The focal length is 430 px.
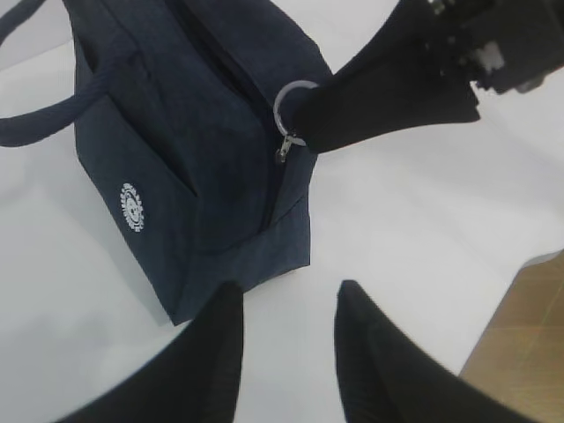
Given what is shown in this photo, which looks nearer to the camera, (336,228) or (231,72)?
(231,72)

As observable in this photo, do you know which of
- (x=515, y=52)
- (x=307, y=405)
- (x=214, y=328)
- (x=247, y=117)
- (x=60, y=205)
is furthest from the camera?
(x=60, y=205)

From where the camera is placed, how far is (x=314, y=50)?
0.814 feet

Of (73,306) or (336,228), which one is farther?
(336,228)

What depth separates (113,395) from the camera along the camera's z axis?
0.069 m

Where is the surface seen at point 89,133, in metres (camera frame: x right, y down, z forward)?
(-0.148, -0.049, 0.334)

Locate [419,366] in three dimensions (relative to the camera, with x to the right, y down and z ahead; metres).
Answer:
(0.024, 0.030, 0.077)

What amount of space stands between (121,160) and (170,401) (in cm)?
25.7

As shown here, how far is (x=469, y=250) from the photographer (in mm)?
387

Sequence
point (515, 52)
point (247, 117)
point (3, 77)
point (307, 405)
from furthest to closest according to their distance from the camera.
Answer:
point (3, 77), point (307, 405), point (247, 117), point (515, 52)

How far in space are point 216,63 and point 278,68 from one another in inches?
1.35

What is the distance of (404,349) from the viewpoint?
8.3cm

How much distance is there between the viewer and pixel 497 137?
0.485m

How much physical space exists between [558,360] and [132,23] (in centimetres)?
125.7

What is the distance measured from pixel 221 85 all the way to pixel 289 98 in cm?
3.6

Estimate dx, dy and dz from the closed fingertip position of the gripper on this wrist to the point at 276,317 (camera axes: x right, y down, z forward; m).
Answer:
(-0.007, 0.058, 0.217)

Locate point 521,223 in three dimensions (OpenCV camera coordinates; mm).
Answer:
(224, 24, 410)

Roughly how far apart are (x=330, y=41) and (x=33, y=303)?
46.0 cm

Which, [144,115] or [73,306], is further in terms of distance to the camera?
[73,306]

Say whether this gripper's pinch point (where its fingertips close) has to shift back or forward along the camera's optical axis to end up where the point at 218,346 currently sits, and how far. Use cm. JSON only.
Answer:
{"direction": "back", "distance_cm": 3.6}

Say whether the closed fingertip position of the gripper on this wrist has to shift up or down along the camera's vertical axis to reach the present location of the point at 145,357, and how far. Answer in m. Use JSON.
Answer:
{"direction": "down", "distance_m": 0.079}

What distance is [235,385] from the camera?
10.5 centimetres

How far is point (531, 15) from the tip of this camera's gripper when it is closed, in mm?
126

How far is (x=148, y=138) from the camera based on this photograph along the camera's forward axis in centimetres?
25.2

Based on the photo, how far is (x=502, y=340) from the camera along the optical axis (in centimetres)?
111.6

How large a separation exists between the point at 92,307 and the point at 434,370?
1.032 feet

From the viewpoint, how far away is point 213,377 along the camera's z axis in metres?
0.078
